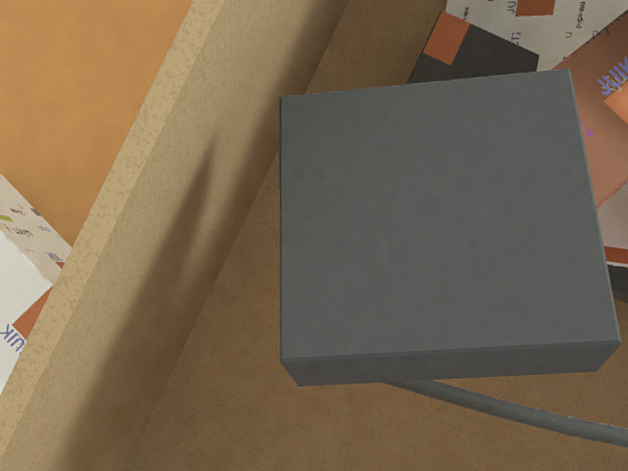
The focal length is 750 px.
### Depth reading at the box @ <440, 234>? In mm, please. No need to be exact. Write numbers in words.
one hundred ninety-one millimetres

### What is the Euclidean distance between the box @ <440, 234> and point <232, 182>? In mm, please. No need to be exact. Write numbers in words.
one hundred twenty-four millimetres

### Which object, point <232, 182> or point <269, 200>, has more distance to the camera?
point <269, 200>

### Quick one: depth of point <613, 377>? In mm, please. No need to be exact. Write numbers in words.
three hundred eighty-one millimetres

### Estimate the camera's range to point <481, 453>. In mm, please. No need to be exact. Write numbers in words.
three hundred seventy-nine millimetres

